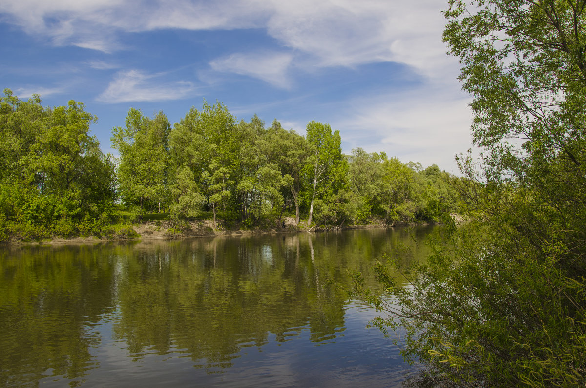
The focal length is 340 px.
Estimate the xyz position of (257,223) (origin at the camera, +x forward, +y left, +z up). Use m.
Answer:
(65.44, 7.01, -5.82)

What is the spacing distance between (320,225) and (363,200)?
1208cm

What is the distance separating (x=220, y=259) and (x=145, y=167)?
32687mm

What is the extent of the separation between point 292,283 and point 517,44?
49.5 feet

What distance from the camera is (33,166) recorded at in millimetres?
46156

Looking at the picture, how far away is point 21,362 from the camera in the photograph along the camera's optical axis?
382 inches

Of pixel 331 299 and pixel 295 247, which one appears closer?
pixel 331 299

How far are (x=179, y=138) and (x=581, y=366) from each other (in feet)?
204

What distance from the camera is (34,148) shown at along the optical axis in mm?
47438

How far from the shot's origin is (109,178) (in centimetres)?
5609

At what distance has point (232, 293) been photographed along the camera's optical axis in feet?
57.1

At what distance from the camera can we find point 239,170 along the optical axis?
6231 centimetres

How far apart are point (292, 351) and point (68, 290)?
14734mm

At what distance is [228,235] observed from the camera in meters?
58.6

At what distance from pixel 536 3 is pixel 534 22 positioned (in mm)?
532

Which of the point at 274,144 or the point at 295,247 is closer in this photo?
the point at 295,247

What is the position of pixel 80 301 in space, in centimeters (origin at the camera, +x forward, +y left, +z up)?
(1617, 1024, -521)

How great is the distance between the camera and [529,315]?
624 cm

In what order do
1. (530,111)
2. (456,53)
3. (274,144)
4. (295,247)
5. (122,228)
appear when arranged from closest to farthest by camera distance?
(530,111) < (456,53) < (295,247) < (122,228) < (274,144)

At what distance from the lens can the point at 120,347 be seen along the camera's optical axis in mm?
10859

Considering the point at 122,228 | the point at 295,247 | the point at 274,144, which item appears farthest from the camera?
the point at 274,144

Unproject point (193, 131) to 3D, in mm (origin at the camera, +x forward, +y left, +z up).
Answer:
(67000, 19871, 12499)

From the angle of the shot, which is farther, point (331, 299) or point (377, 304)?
point (331, 299)
